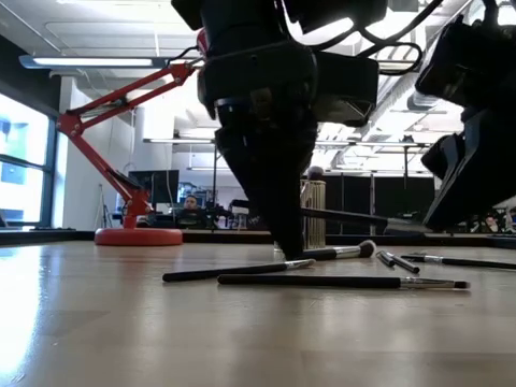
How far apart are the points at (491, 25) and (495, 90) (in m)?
0.05
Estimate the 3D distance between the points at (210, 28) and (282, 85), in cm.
12.4
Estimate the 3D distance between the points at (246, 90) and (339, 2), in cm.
13.2
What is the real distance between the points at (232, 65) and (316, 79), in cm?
3.9
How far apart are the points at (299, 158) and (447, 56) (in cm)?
12.1
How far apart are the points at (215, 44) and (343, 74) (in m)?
0.09
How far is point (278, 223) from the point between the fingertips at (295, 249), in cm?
2.3
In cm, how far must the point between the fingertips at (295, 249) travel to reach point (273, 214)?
2.9
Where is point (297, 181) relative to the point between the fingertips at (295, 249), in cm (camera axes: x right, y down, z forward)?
0.1, -4.6, -1.0
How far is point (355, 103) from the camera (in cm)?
24.4
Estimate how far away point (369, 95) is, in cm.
22.9
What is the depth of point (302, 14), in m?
0.26
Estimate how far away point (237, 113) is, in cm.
20.5
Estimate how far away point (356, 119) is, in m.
0.27
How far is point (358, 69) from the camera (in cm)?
23.2
